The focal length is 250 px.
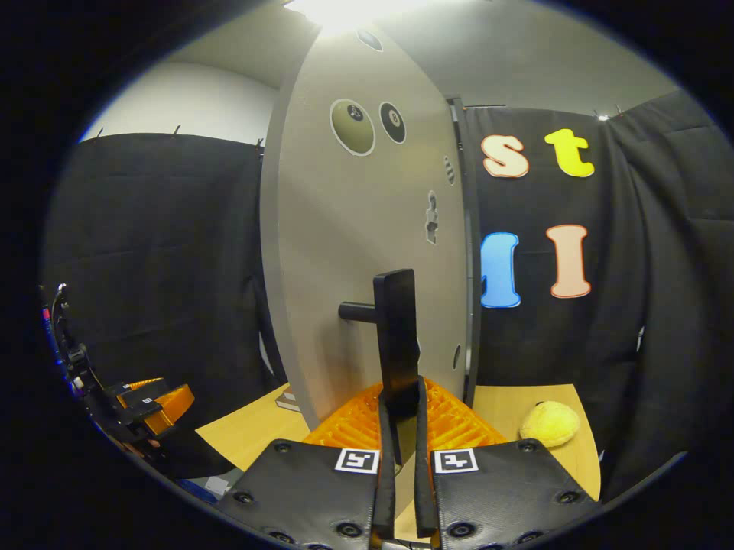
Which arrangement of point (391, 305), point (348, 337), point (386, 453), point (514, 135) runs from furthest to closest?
point (514, 135) > point (348, 337) > point (391, 305) > point (386, 453)

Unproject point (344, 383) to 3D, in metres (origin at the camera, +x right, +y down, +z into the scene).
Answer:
(-0.014, 0.065, 0.117)

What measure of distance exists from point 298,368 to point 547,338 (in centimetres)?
98.8

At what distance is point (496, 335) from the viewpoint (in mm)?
804

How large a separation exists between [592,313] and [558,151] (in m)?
0.78

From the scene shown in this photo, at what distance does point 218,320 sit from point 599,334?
1.57 meters

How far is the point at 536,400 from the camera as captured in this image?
58.8 cm

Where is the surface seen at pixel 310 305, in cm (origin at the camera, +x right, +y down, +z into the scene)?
(-2.5, 1.5, 10.4)

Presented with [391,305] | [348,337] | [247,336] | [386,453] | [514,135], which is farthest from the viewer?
[247,336]

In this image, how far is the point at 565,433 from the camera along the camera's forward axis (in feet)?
1.06

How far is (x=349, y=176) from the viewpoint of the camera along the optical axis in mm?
126

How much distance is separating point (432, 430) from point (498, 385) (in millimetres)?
1012

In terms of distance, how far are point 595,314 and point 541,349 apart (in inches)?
11.30

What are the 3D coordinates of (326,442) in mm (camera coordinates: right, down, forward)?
(-19, 73, 72)

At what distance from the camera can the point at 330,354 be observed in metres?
0.11

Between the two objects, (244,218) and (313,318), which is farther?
(244,218)

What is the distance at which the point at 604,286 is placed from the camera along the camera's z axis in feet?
1.96

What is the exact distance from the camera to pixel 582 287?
2.147 ft

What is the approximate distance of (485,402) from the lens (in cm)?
67.8

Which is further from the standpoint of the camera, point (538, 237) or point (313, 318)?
point (538, 237)

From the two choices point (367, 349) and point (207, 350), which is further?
point (207, 350)

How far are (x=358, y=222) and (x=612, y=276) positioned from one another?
1.03m

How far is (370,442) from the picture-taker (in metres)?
0.07
